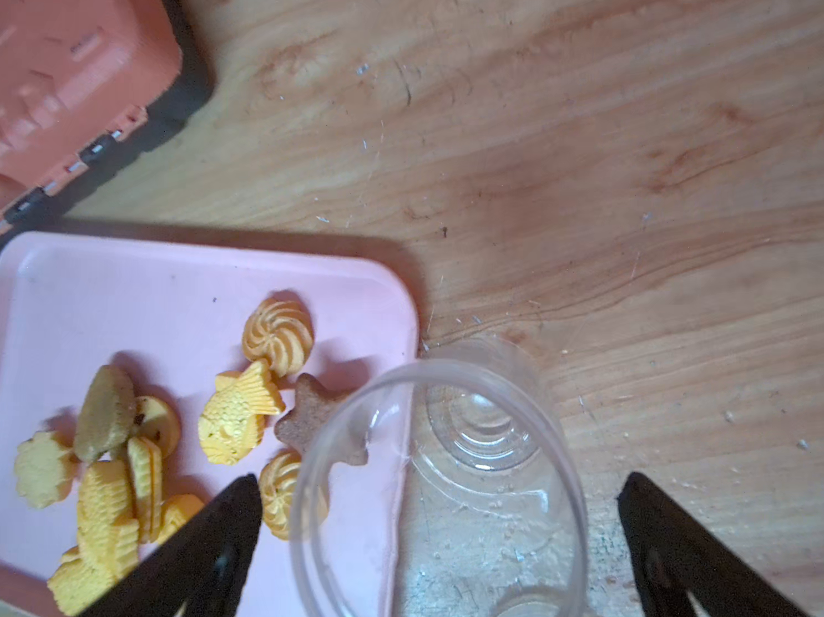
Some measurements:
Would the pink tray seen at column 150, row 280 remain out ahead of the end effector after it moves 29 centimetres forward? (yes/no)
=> No.
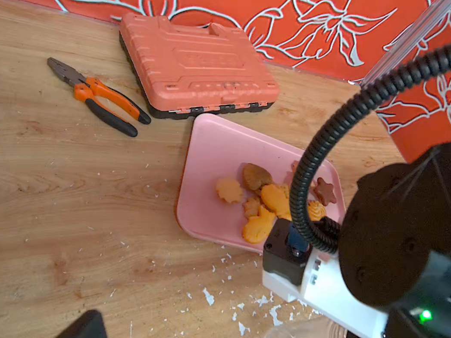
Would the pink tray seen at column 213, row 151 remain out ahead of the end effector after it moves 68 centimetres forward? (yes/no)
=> No.
